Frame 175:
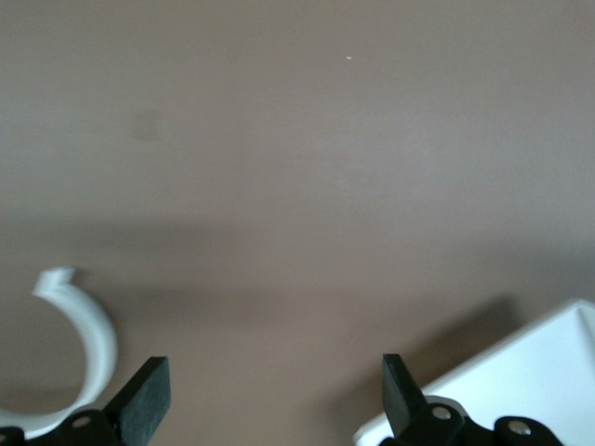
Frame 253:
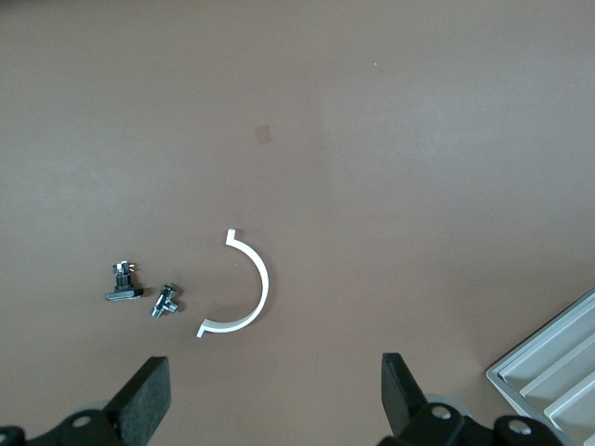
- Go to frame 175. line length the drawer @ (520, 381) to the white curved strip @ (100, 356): 42.8 centimetres
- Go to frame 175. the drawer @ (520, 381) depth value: 36.2 centimetres
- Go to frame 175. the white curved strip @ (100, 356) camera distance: 36.6 centimetres
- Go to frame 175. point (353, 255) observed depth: 39.5 centimetres
